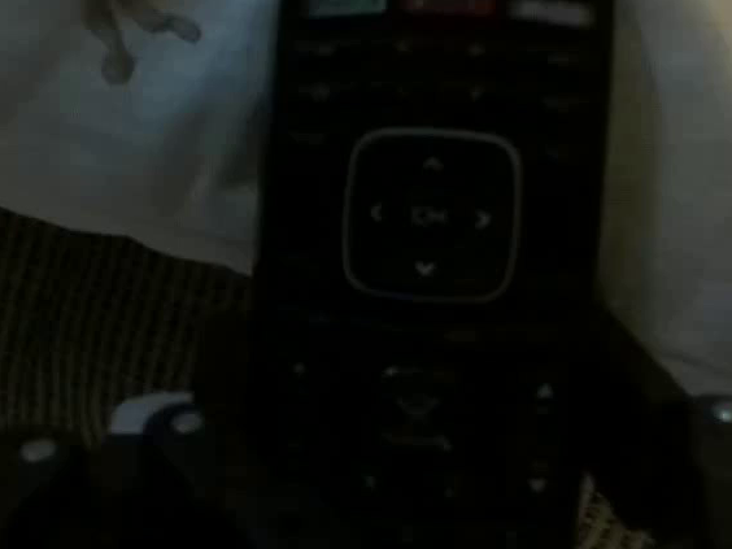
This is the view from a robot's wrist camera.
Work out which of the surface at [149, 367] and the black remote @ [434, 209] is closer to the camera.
The closer one is the black remote @ [434, 209].
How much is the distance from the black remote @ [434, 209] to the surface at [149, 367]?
12.9 cm
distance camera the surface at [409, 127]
Its depth is about 14.6 cm.
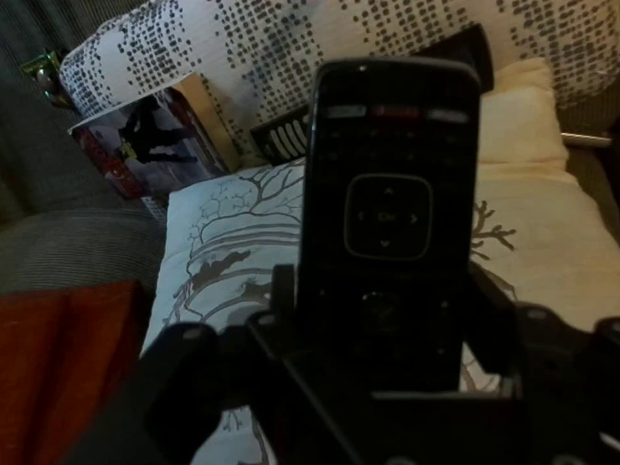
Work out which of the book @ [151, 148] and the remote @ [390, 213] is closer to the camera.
The closer one is the remote.
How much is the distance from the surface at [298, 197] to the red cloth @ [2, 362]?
39.2 cm
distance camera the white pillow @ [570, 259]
Its depth is about 33.3 cm.
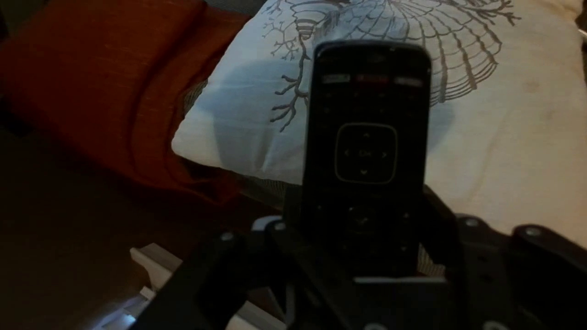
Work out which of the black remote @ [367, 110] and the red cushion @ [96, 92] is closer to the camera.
The closer one is the black remote.
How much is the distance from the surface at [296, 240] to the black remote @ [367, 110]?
6.7 cm
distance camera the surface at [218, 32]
Its depth is about 61.2 cm.
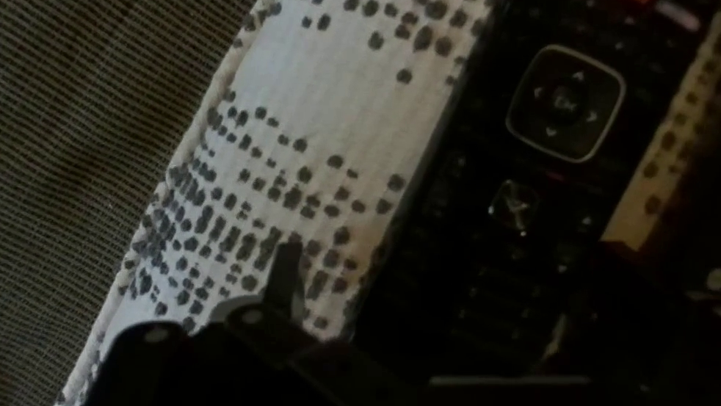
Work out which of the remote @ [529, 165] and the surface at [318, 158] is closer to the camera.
The closer one is the remote @ [529, 165].
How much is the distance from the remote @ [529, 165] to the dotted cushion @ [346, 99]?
5.8 cm
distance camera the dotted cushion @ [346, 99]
Its depth is about 16.6 cm.
